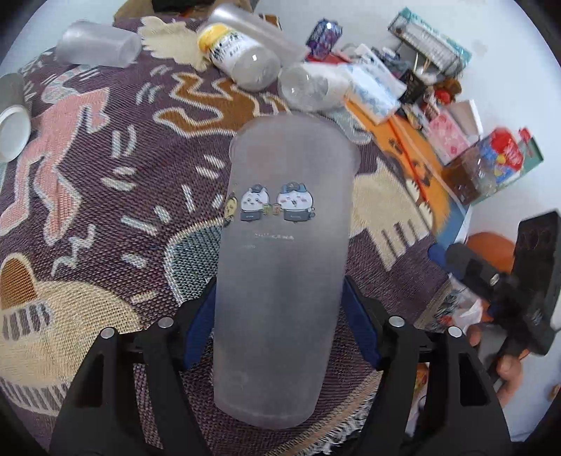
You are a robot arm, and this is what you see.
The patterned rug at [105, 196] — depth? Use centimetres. 13 centimetres
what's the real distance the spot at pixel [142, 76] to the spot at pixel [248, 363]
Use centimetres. 33 centimetres
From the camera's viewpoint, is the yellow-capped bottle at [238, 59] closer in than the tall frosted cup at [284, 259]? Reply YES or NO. NO
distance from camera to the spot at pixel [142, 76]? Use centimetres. 19 centimetres
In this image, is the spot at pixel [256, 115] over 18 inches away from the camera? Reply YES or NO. NO
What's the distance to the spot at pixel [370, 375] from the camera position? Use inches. 6 inches
